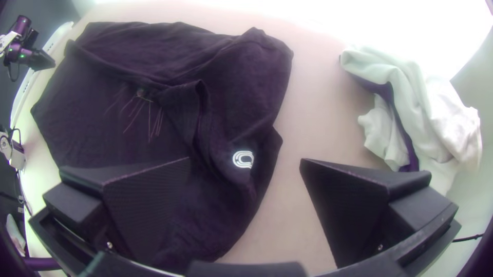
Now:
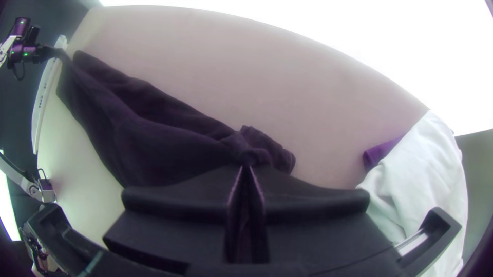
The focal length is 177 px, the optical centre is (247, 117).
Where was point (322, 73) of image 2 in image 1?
[298, 22]
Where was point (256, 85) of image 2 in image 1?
[257, 24]
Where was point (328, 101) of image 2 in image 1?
[305, 33]
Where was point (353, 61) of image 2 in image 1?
[317, 19]
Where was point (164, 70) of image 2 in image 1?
[188, 19]
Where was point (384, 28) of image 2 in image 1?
[337, 9]
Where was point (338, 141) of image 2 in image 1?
[319, 51]
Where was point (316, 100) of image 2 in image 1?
[297, 32]
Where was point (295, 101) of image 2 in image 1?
[284, 31]
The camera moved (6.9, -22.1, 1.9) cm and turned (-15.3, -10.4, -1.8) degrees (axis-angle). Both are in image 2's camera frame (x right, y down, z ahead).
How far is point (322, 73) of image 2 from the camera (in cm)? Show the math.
Same point in image 1: (298, 22)
Lens distortion: too large to triangulate
Depth ≈ 22.5 cm
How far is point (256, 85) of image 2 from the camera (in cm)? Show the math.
Same point in image 1: (257, 24)
Lens distortion: too large to triangulate
Depth ≈ 23.4 cm
